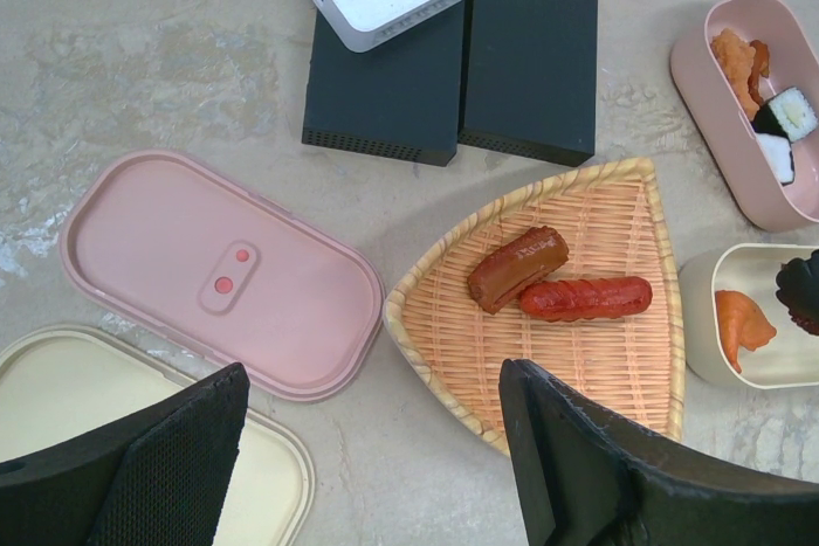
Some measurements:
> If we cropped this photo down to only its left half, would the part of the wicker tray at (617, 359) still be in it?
no
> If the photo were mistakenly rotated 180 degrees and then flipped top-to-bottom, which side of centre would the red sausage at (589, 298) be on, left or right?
left
